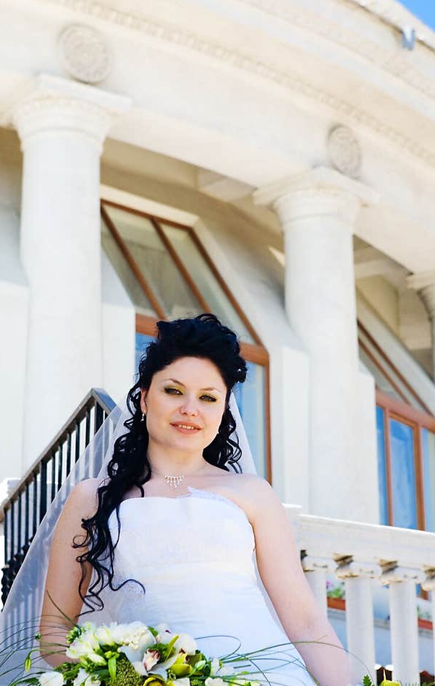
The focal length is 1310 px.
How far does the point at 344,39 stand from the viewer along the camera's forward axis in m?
14.8

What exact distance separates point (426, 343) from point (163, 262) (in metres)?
6.15

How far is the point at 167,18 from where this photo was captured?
14.0 m

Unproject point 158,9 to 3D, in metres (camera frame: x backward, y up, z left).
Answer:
(-13.81, 3.51, 0.62)

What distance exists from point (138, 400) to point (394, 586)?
4.05 meters

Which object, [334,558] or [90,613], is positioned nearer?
[90,613]

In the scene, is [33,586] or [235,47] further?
[235,47]

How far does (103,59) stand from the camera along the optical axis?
44.8 ft

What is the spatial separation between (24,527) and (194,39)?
780 centimetres

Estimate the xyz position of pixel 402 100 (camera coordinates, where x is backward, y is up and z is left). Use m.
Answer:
(-15.62, 2.88, -2.20)

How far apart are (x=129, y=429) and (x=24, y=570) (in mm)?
882

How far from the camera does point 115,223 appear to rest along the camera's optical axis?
16.4 m

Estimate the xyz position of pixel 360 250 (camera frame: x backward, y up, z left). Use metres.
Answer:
(-19.15, 1.35, -2.09)

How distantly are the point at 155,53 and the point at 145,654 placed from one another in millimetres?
11614

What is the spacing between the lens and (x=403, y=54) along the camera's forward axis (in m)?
15.3

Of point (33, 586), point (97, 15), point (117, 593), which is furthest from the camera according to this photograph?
point (97, 15)

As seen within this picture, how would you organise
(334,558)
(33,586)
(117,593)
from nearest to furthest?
1. (117,593)
2. (33,586)
3. (334,558)

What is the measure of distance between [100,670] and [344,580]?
4.81 meters

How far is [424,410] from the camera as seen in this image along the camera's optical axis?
1831cm

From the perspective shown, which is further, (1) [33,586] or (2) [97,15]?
(2) [97,15]

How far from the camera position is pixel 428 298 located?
60.6ft

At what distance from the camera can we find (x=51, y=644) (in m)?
3.62

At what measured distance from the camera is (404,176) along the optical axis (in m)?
16.9
